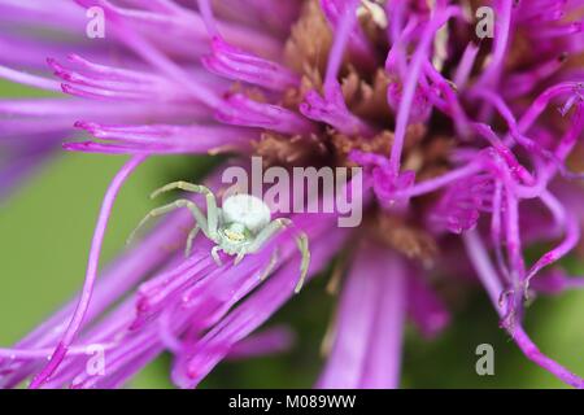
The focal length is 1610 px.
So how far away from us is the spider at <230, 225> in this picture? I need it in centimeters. ~12.5 centimeters.
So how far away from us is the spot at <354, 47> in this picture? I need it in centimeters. ~12.9 centimeters.
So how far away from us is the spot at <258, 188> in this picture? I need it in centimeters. ~13.0 centimeters.
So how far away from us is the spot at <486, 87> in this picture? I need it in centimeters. ~12.7 centimeters.
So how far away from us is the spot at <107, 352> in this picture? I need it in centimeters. ~12.4 centimeters.
